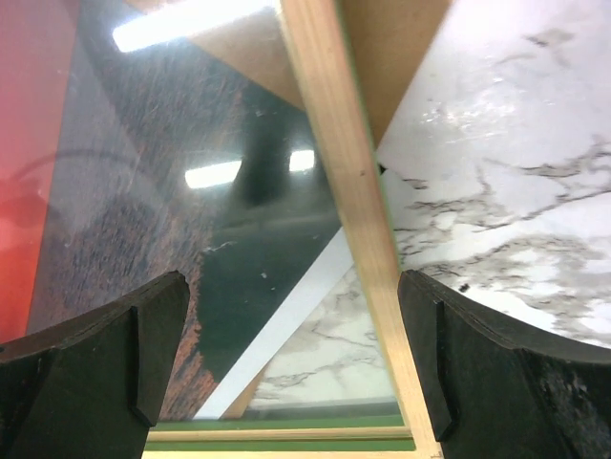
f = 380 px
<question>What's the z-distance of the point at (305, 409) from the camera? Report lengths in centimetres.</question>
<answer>Its depth is about 26.7 cm.</answer>
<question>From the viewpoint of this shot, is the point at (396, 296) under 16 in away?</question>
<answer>yes</answer>
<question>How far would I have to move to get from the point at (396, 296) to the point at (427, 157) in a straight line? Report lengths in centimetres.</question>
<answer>Around 6.3 cm.</answer>
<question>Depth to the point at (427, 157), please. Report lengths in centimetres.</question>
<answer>It's 15.6 cm away.</answer>
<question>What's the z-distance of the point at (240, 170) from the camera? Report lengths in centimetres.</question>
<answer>17.0 cm or so.</answer>
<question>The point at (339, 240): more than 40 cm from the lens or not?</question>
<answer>no</answer>
